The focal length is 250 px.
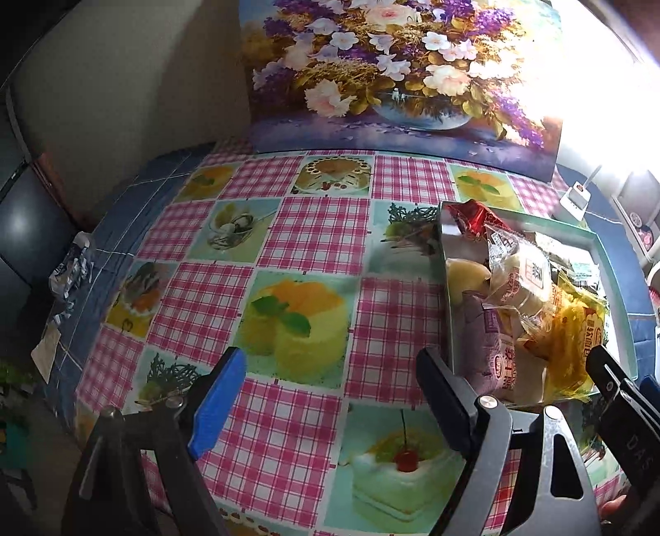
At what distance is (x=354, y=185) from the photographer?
0.35 metres

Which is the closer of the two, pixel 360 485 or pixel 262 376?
pixel 360 485

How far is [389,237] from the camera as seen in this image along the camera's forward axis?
0.957 ft

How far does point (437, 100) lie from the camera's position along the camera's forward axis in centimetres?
30.9

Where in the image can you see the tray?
[615, 289]

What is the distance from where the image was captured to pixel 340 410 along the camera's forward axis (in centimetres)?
19.8

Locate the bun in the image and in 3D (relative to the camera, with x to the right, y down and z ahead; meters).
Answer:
[524, 280], at (0.156, -0.002, 0.159)

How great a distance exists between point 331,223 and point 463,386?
26.7 cm

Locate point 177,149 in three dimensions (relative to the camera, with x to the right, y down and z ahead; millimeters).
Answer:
(-449, -395, 573)

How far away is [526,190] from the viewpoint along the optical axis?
0.32 m

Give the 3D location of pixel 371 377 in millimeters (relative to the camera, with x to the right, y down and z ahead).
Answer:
(38, 82, 210)

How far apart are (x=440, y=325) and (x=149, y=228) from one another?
48.9cm

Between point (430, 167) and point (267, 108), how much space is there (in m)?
0.31

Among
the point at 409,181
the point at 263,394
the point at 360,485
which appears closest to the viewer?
the point at 360,485

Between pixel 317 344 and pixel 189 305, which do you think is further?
pixel 189 305

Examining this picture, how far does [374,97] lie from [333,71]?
85 mm

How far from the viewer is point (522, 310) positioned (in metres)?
0.16

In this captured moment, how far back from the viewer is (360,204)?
0.33 metres

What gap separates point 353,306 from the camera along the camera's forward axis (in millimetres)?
250
